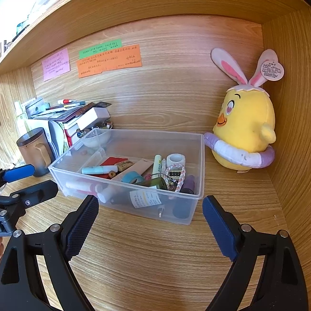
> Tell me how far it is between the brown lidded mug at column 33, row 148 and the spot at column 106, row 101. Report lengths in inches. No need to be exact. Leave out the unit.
10
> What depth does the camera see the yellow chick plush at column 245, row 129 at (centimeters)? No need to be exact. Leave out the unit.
21
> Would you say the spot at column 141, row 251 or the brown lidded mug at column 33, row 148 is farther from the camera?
brown lidded mug at column 33, row 148
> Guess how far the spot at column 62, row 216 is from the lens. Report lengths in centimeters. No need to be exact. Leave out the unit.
22
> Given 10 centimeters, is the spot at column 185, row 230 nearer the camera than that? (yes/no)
No
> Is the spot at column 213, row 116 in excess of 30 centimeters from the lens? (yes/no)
Yes
